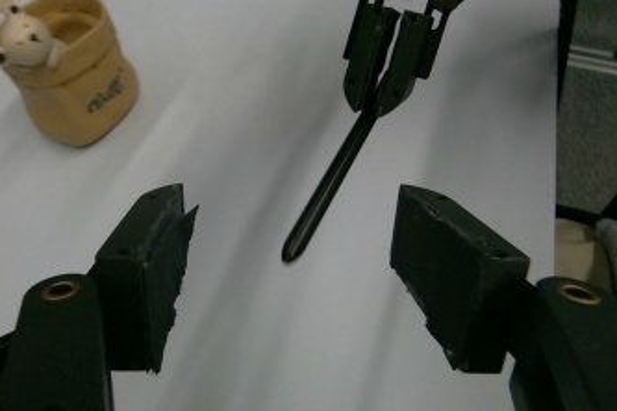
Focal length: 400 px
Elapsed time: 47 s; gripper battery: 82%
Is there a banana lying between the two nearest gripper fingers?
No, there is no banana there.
how wide the tan cup at pixel 78,82 is (centimetres)? Spell it out.
Seven centimetres
How far is the tan cup at pixel 78,82 from me, looking through this camera (centimetres)? Spell it out.
Twenty-six centimetres
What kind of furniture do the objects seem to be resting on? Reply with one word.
Table
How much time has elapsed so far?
47 seconds
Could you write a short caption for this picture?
A robot gripper's open jaws face a slim black object held by another gripper, with a tan animal-figure container nearby.
